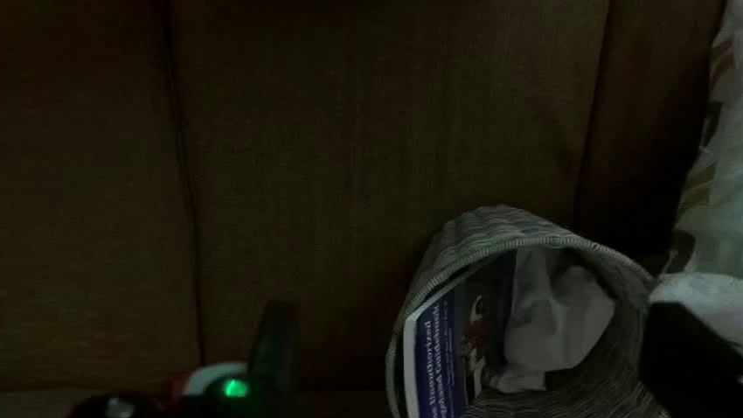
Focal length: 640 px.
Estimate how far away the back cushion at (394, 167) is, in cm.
84.3
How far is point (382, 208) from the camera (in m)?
0.850
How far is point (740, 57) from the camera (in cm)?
69.8
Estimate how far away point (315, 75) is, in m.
0.812
